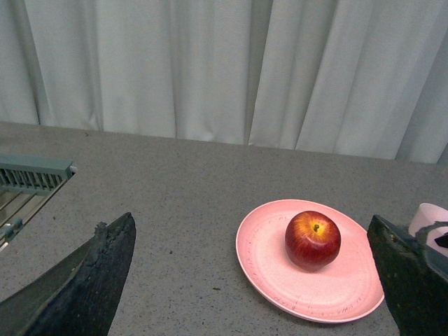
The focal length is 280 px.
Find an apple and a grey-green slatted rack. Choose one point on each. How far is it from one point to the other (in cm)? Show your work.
Apple: at (311, 234), depth ≈ 38.6 cm
Grey-green slatted rack: at (30, 178), depth ≈ 65.1 cm
Offset in the image plane ≈ 58.1 cm
Depth offset = 65.1 − 38.6 = 26.5 cm
Distance = √(offset in the image plane² + depth offset²) = √(58.1² + 26.5²) = 63.9 cm
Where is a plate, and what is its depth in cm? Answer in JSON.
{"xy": [339, 293], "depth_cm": 38.9}
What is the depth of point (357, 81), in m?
0.641
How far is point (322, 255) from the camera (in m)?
0.379
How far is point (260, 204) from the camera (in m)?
0.551
